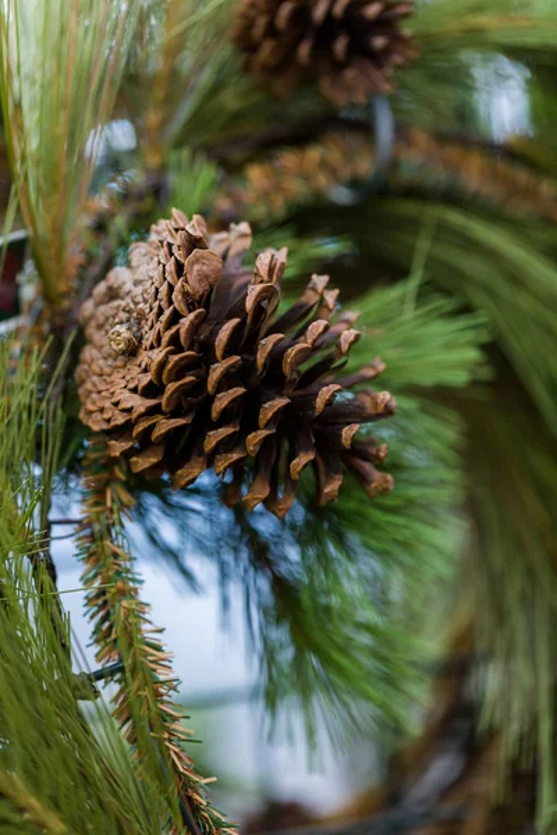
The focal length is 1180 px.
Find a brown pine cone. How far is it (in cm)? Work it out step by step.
Pixel: (224, 369)
Opposite edges: (99, 285), (389, 480)
Size in the image = √((389 - 99)² + (480 - 285)²) = 349 px
True size ≈ 9.0 cm
Depth = focal length · true size / size in the image = 1180 · 9.0 / 349 = 30.4 cm
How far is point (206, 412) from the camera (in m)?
0.305
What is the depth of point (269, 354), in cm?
30.2
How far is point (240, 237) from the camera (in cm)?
32.6
